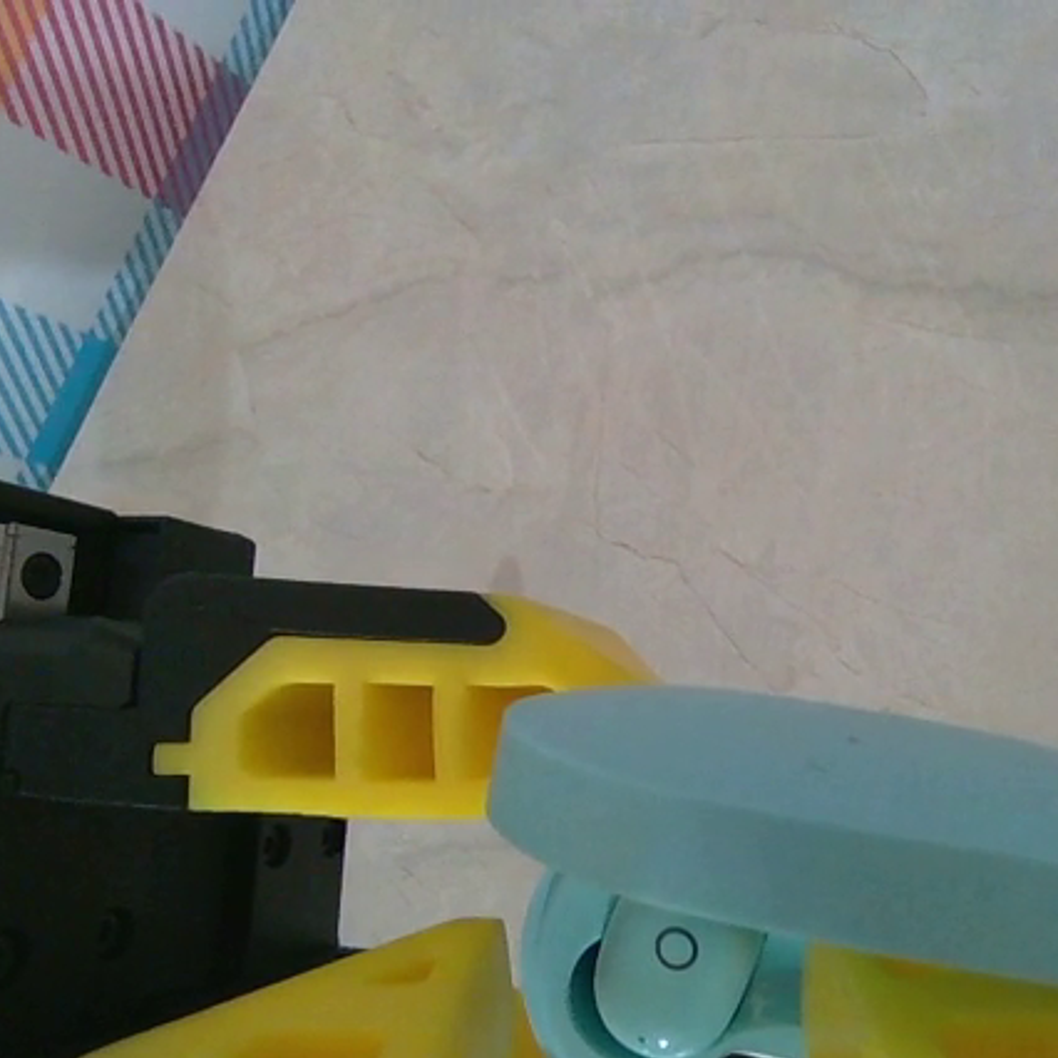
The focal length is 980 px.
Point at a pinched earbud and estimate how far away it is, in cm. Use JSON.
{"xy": [676, 974], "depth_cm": 9.5}
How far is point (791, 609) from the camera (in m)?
0.331
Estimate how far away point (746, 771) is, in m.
0.070
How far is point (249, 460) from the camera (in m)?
0.471
